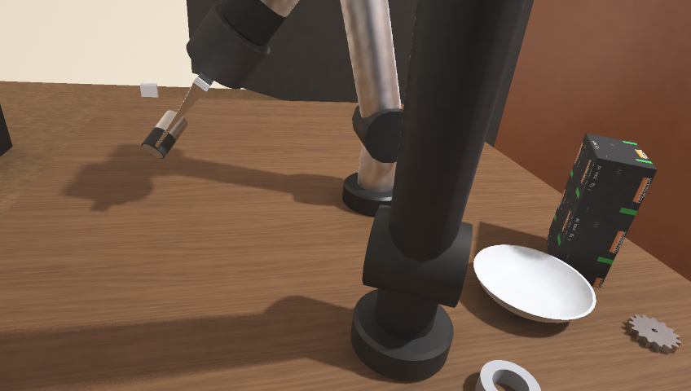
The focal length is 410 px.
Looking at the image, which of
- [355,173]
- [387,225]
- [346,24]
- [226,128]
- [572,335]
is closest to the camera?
[387,225]

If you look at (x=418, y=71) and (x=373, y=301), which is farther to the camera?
(x=373, y=301)

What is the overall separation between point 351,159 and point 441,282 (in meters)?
0.542

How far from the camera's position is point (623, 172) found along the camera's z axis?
0.478 meters

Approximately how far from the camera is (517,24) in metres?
0.229

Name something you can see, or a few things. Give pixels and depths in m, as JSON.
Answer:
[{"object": "gear", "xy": [653, 334], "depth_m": 0.461}, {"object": "box", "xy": [599, 204], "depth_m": 0.502}, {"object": "bowl", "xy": [534, 283], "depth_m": 0.532}, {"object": "battery", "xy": [168, 139], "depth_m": 0.564}]

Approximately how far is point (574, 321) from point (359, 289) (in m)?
0.252

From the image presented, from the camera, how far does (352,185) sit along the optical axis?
0.668 m

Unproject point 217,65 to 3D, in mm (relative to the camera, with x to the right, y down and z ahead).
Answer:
(-150, -152, 486)

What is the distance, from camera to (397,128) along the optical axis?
0.595 meters

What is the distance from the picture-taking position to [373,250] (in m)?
0.347

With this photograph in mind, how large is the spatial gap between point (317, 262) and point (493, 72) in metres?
0.359

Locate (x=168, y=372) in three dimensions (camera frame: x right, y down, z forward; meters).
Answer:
(-0.159, 0.159, 0.373)

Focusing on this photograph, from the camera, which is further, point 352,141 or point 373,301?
point 352,141

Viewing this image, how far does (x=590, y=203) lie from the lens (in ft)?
1.655

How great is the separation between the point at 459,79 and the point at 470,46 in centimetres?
1.9

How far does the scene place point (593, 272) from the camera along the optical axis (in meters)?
0.538

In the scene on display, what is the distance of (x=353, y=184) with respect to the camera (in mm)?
671
